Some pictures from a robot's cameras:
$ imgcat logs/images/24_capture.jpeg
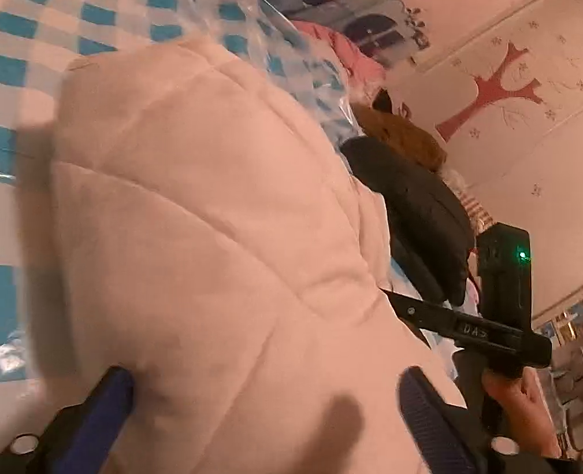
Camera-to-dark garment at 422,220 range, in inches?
22.3
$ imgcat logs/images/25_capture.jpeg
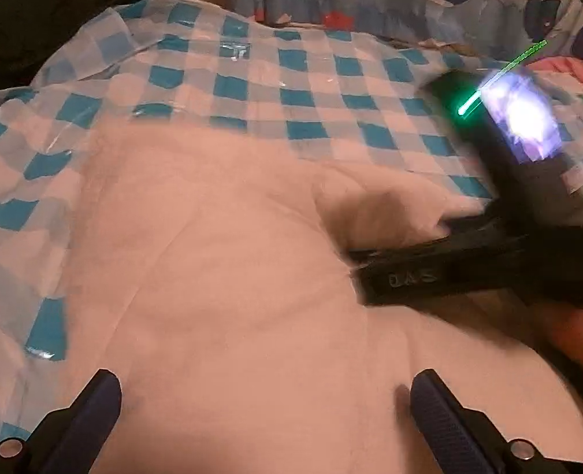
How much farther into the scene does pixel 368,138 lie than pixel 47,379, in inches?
12.9
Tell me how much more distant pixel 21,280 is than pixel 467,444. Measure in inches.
5.6
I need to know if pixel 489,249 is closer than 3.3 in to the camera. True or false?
false
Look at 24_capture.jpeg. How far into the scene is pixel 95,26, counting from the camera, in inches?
14.0
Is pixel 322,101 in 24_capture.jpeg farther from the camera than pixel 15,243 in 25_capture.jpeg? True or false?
true
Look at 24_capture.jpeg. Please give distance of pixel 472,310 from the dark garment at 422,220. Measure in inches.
14.1
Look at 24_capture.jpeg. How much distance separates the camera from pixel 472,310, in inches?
30.2
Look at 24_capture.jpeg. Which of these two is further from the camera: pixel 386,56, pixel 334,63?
pixel 386,56
